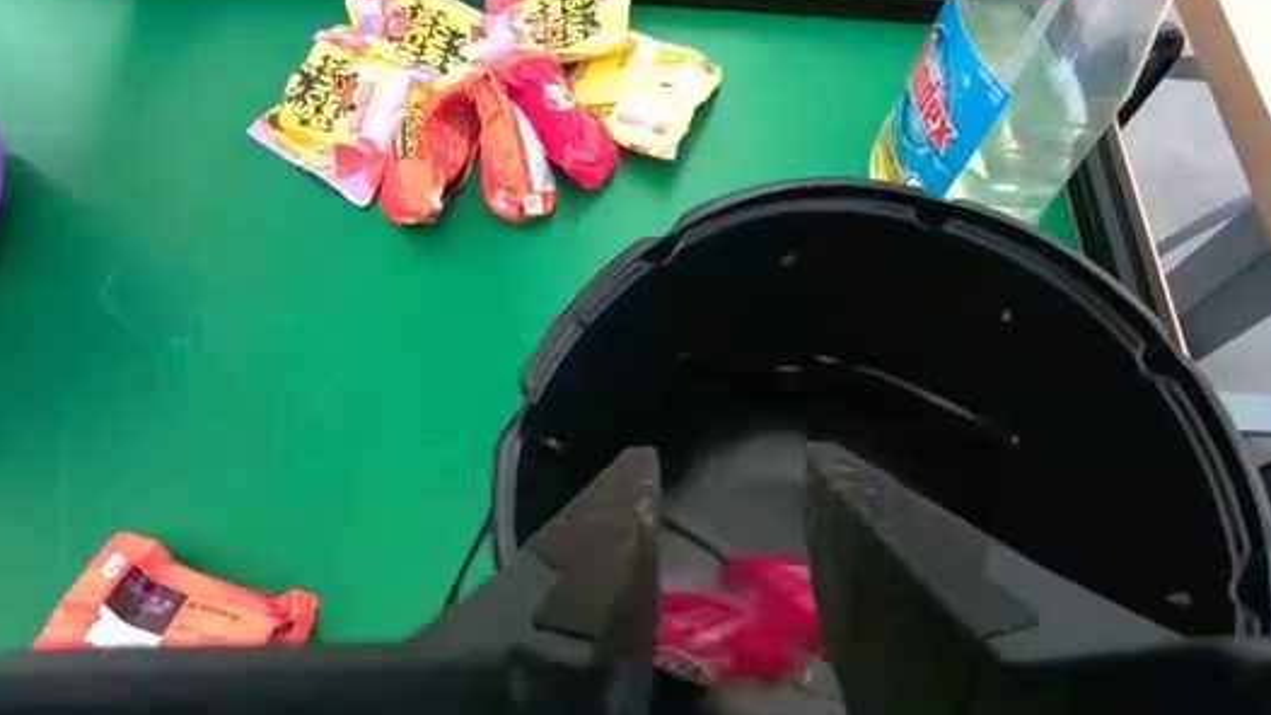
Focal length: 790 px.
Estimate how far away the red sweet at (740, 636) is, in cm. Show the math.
Physical span ≈ 4.4 cm
Edge pixels: (740, 556), (740, 687)
Apparent span = 687 - 556 = 131 px
Depth = focal length · physical span / apparent span = 790 · 4.4 / 131 = 26.5 cm
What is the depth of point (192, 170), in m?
0.372
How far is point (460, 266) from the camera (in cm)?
35.4
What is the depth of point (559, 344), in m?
0.193
